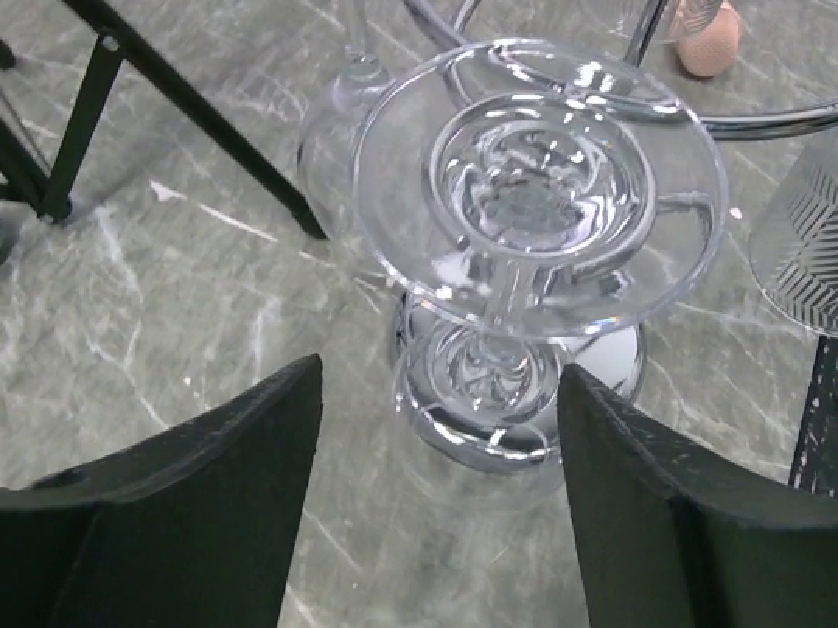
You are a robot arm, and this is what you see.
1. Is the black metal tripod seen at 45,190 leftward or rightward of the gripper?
left
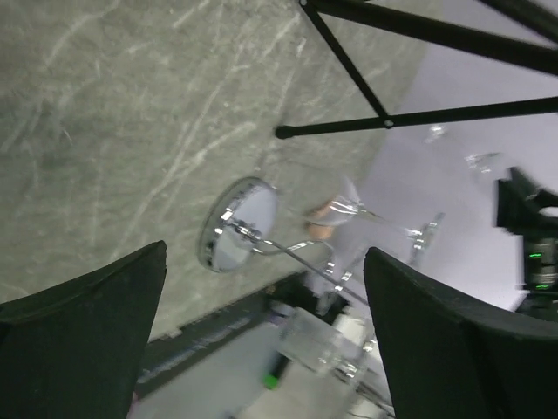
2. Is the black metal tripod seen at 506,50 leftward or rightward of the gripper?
right
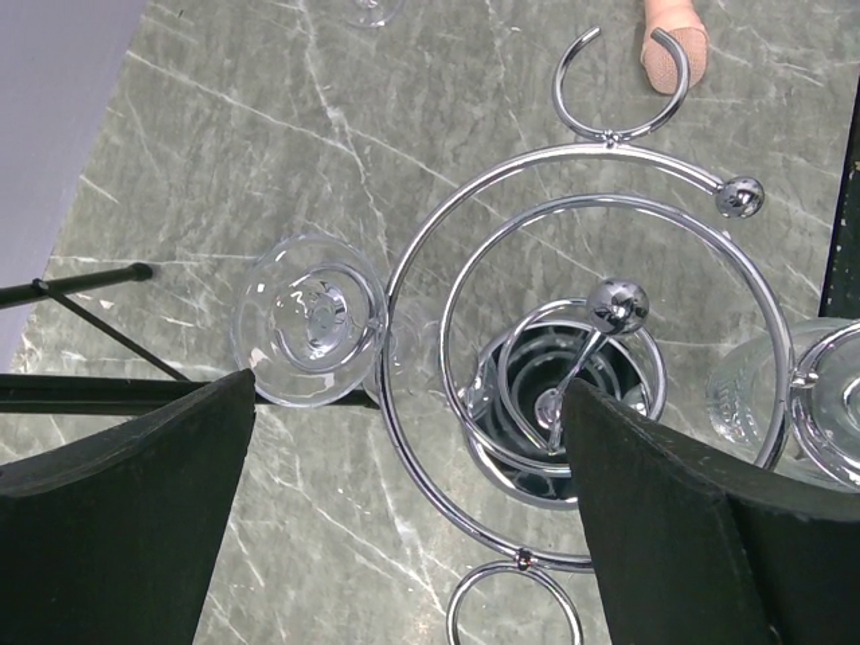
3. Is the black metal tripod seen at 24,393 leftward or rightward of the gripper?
left
